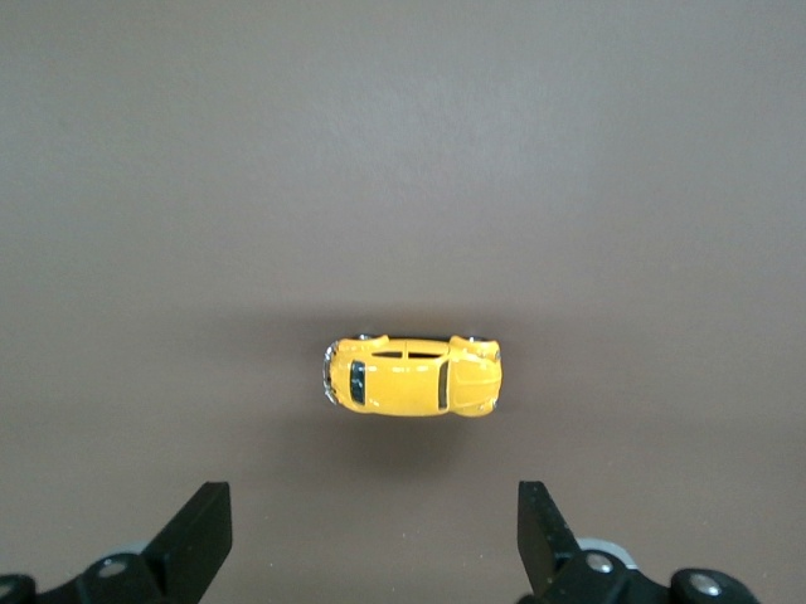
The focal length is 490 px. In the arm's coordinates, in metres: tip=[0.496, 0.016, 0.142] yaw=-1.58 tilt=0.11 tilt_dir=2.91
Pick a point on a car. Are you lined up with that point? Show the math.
Car: pixel (412, 375)
Going straight down, the gripper lands at: (393, 377)
Offset right in the picture ≈ 0.010 m
Offset up in the picture ≈ 0.001 m
Picture right, in the arm's axes = (cos(yaw), sin(yaw)) = (cos(-1.58), sin(-1.58)) = (-0.009, -1.000)
Picture up, in the arm's axes = (-sin(yaw), cos(yaw)) = (1.000, -0.009)
Move = offset right × picture right + offset up × picture up = 0.010 × (-0.009, -1.000) + 0.001 × (1.000, -0.009) = (0.001, -0.010) m
New position = tip + move = (0.496, 0.016) + (0.001, -0.010) = (0.497, 0.006) m
Length of the move = √(0.001² + (-0.010)²) = 0.010 m
Lined up (within 0.02 m)? 0.010 < 0.02, so yes
